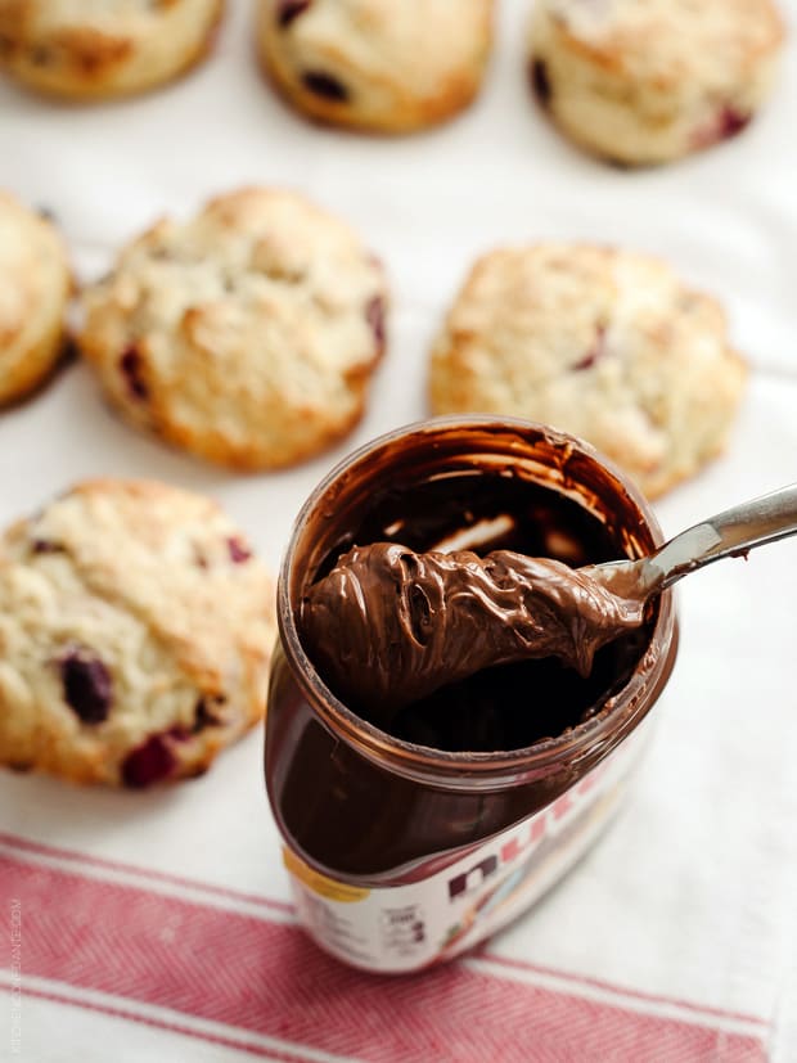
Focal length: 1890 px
Input: How wide is the jar rim where the fingers would close on it in cm? No need to be exact. Spell it out.
Output: Six centimetres
Input: What is the length of the glossy chocolate swirl at its widest or tallest, whichever is longer in cm? No need to be exact. Spell it out.
Output: Five centimetres
Input: How wide does the jar opening measure in cm? No need to be exact. Spell it out.
Output: Six centimetres
